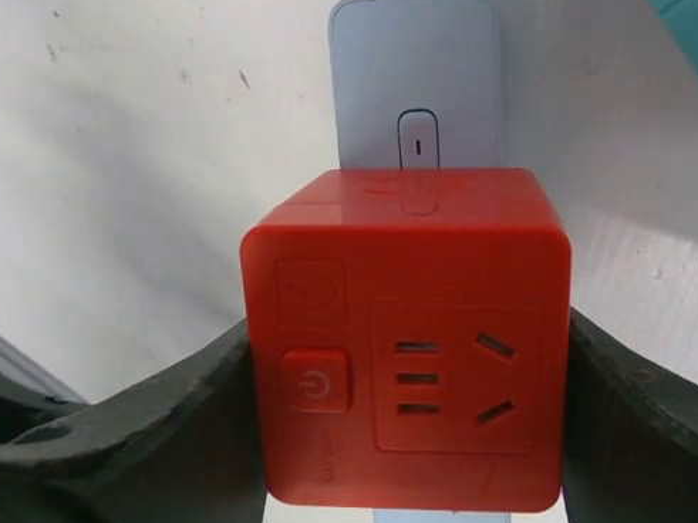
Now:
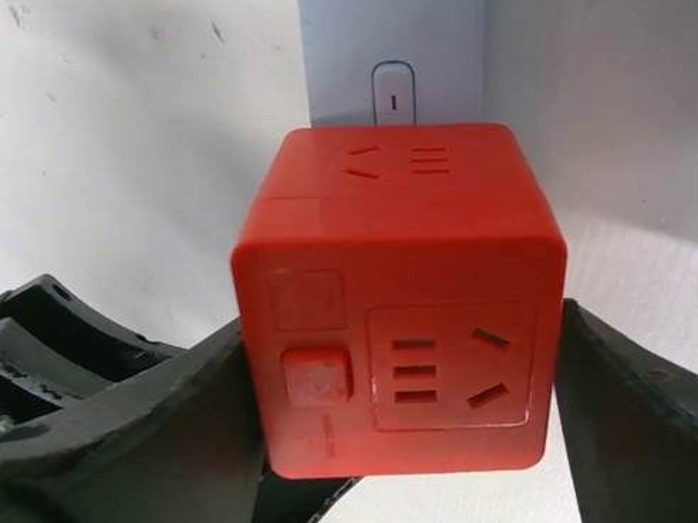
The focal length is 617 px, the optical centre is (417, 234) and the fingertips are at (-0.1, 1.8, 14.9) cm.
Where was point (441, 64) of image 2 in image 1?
[462, 112]
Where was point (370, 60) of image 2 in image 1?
[396, 108]
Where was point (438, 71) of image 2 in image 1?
[460, 119]
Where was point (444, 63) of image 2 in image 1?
[465, 111]
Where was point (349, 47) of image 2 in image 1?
[375, 95]
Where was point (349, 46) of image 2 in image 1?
[375, 94]
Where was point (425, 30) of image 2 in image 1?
[447, 80]
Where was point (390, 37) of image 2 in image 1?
[414, 86]
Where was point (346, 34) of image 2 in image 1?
[373, 84]
